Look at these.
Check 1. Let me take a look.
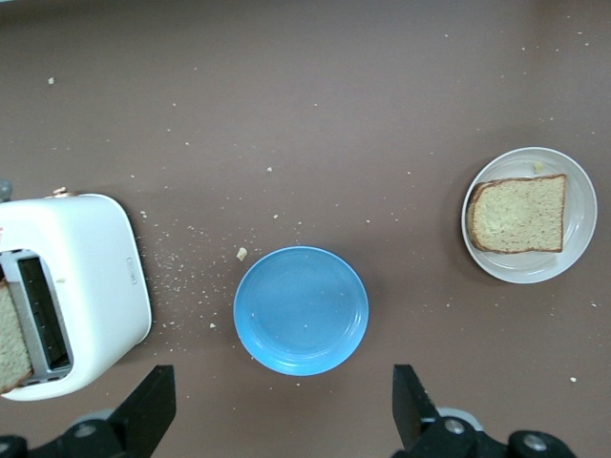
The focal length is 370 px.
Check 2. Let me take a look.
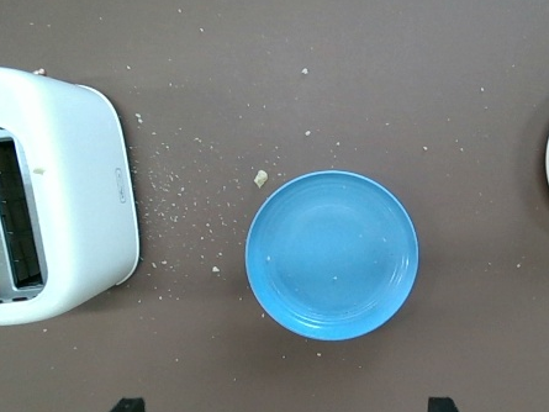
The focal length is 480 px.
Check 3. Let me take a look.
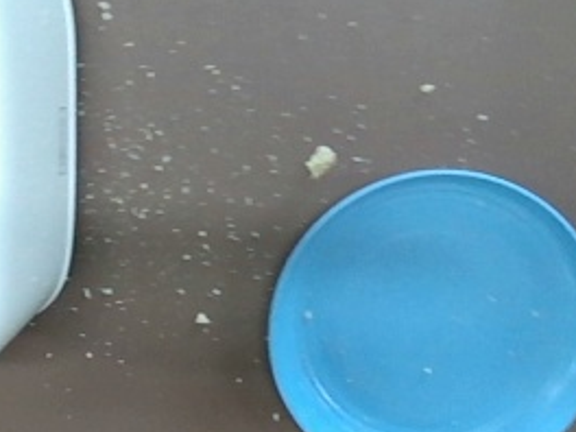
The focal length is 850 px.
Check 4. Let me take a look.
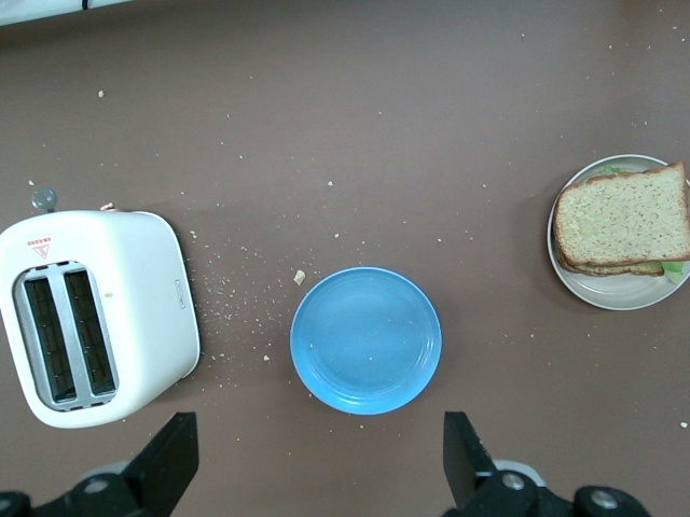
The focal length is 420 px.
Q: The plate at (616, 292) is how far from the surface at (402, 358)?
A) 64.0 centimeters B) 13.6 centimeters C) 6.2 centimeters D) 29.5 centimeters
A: D
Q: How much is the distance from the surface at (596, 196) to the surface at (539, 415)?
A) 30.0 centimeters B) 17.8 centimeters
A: A
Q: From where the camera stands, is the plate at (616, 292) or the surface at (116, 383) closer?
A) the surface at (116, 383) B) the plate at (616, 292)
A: A
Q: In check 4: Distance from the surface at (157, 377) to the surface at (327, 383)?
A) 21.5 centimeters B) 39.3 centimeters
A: A
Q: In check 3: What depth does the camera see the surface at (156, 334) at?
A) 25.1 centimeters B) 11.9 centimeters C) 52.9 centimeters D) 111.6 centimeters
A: C
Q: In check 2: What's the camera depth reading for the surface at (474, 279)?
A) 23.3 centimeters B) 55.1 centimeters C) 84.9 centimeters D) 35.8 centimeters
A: B
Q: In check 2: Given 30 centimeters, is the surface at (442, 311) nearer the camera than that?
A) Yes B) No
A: B
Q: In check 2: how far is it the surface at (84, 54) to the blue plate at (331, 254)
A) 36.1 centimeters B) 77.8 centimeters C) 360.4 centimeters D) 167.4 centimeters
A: A
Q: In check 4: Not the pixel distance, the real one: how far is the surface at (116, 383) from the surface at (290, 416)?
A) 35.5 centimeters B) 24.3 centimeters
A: B
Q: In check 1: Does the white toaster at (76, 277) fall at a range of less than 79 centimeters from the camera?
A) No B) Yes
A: B
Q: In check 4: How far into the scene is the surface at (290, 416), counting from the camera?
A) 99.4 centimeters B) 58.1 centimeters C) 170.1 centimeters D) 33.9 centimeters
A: B
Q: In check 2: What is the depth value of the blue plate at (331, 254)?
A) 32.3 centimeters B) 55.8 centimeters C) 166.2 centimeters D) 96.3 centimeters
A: B
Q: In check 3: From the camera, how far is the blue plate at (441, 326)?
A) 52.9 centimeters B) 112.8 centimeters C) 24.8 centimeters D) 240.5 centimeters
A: A
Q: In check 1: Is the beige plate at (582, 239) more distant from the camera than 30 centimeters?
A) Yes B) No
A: A
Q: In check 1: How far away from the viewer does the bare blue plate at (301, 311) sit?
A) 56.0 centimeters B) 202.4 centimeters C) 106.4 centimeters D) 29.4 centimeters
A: A
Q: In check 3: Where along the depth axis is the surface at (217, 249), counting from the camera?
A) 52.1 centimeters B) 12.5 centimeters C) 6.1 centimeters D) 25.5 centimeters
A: A
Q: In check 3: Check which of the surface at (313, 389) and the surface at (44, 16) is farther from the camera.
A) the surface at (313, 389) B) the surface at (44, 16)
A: A
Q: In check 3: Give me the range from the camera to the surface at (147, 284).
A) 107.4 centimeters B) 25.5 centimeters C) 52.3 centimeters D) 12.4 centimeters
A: C
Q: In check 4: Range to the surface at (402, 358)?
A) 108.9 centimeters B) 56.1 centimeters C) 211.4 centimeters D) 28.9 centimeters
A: B
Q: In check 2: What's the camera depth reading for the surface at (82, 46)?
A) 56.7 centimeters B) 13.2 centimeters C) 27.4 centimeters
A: A
